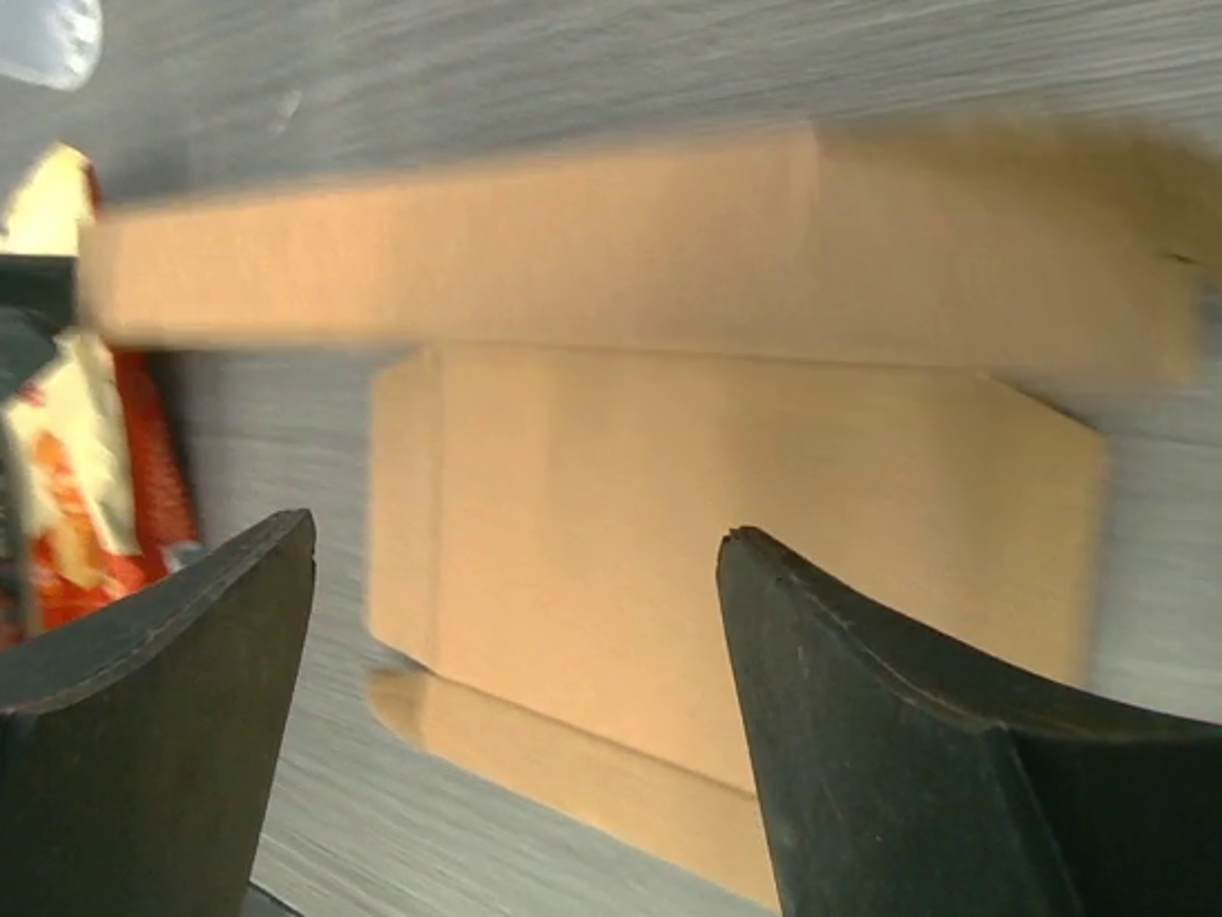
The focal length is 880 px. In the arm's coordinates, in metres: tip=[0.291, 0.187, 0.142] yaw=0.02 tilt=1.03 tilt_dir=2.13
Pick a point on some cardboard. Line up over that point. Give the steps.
Cardboard: pixel (558, 489)
Spot straight below the gripper: (809, 481)
Gap right in the image ≈ -0.087 m
Gap up in the image ≈ -0.009 m
Image right, in the arm's axes = (cos(yaw), sin(yaw)) = (cos(0.02), sin(0.02)) = (1.000, 0.020)
Image up, in the arm's axes = (-sin(yaw), cos(yaw)) = (-0.020, 1.000)
Move = gap right × image right + gap up × image up = -0.087 × (1.000, 0.020) + (-0.009) × (-0.020, 1.000) = (-0.087, -0.011) m
Goal = tip + move = (0.291, 0.187) + (-0.087, -0.011) = (0.204, 0.176) m
Length of the move = √((-0.087)² + (-0.011)²) = 0.088 m
Lined up already (within 0.02 m)? 0.088 ≥ 0.02, so no
